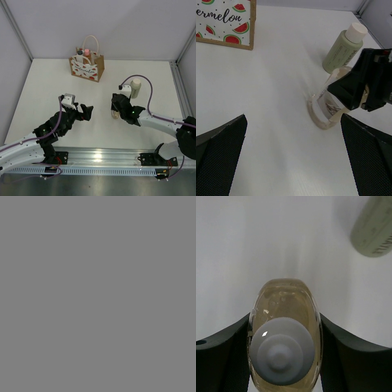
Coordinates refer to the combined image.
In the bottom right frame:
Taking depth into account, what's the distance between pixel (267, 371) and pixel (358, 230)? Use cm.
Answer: Approx. 22.2 centimeters.
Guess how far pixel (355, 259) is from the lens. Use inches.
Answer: Approx. 10.0 inches.
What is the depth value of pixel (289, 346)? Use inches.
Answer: Approx. 3.0 inches.
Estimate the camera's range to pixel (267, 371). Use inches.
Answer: Approx. 3.0 inches.
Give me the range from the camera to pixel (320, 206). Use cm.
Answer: Approx. 27.1 centimeters.
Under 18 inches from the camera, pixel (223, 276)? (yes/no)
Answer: Yes.
